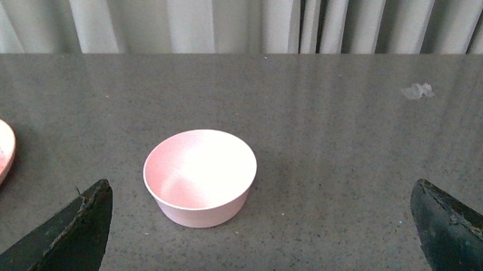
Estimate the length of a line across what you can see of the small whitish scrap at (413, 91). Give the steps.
Real size: about 5.2 cm
Edges: (401, 91), (432, 91)
Size in pixels = 432 - 401 = 31 px
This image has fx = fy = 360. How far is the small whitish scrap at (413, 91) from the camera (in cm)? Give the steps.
Depth = focal length * real size / size in pixels = 360 * 5.2 / 31 = 60.4 cm
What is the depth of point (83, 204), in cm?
8.5
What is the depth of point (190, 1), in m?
0.659
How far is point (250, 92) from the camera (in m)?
0.593
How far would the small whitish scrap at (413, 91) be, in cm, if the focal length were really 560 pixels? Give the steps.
Depth = focal length * real size / size in pixels = 560 * 5.2 / 31 = 93.9 cm
